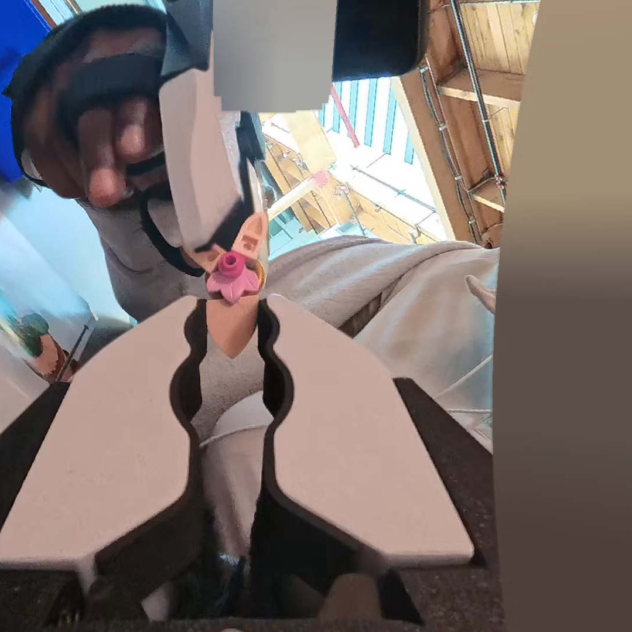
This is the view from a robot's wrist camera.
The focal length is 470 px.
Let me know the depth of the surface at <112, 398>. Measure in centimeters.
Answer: It's about 8.4 cm away.
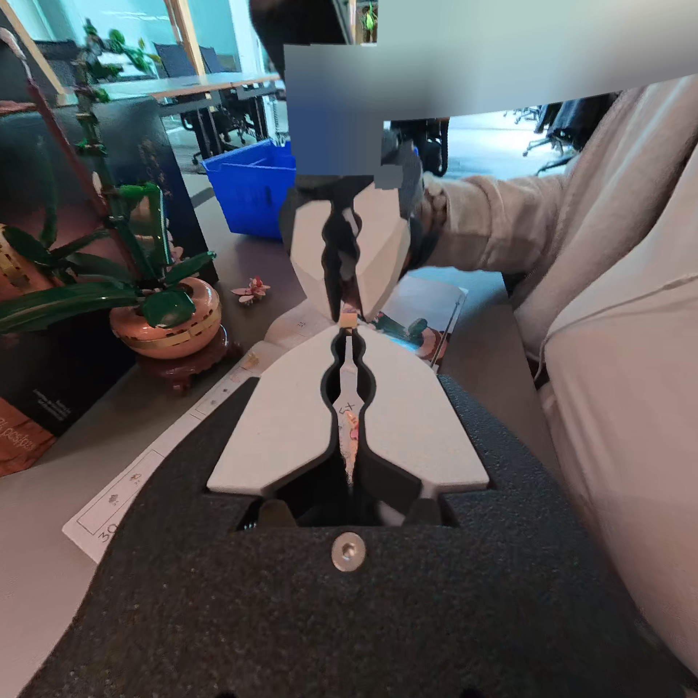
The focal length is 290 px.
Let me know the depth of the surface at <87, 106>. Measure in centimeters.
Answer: It's about 17.5 cm away.
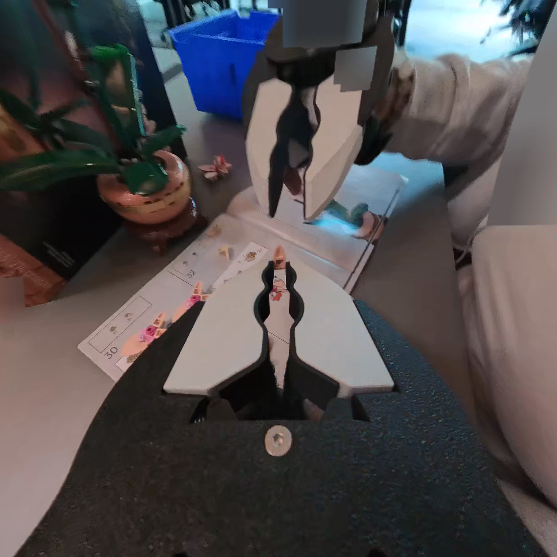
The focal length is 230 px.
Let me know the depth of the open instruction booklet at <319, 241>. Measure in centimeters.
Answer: It's about 26.6 cm away.
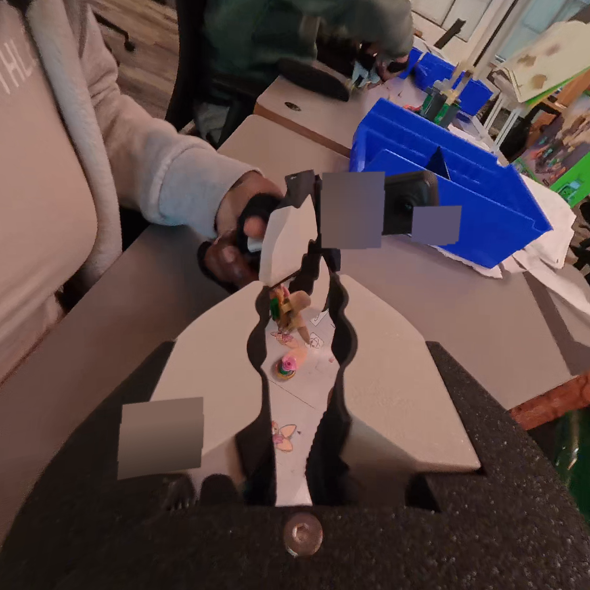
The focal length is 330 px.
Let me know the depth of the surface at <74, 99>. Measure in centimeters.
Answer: It's about 22.0 cm away.
